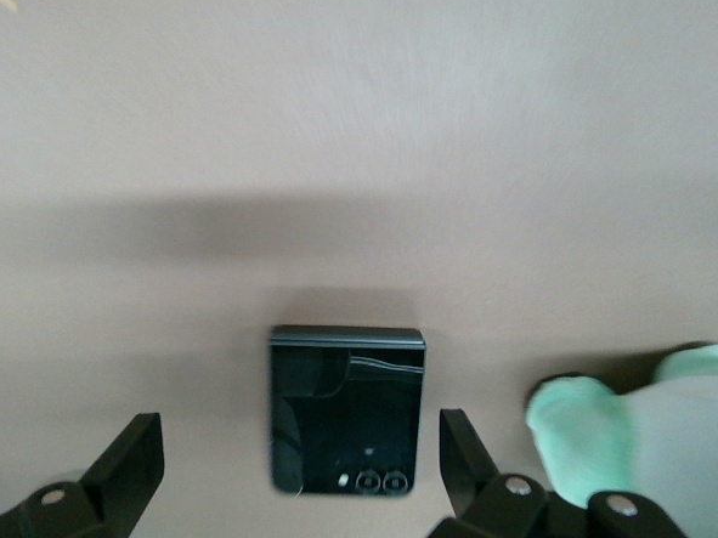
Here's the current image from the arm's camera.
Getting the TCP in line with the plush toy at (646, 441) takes 12.1cm to the right and 0.8cm down.
